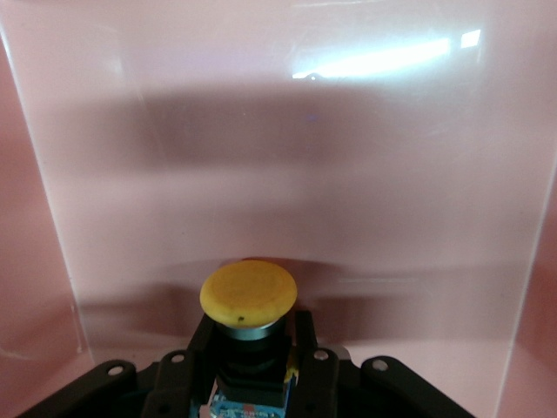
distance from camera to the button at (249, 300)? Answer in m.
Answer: 0.135 m
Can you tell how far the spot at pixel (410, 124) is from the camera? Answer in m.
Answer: 0.128 m
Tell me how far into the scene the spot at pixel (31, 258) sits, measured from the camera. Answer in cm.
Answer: 15.3 cm
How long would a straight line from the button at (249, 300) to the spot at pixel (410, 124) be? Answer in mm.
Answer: 93 mm
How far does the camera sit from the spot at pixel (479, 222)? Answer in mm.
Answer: 137 mm
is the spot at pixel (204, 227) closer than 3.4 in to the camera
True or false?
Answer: false
